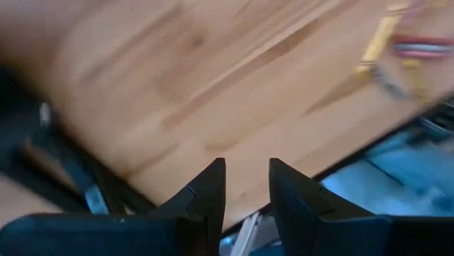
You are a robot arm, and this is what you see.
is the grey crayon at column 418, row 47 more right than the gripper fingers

Yes

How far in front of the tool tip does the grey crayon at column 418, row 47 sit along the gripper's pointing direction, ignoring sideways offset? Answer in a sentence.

The forward distance from the fingertips along the gripper's pointing direction to the grey crayon at column 418, row 47 is 21.9 cm.

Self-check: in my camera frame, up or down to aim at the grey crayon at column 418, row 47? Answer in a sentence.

To be aimed dead at the grey crayon at column 418, row 47, I should move in my camera view up.

